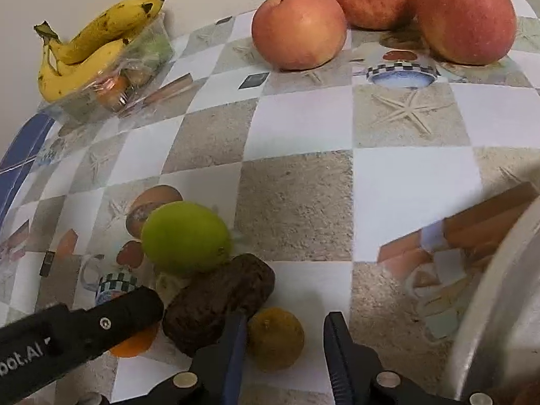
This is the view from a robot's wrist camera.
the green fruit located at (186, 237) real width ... 43 millimetres
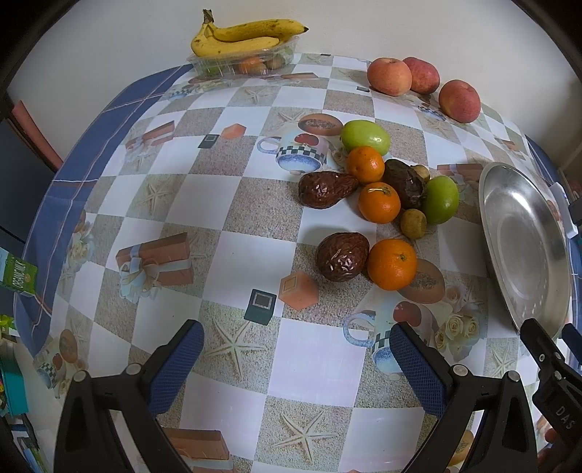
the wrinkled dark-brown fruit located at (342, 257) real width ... 37 millimetres
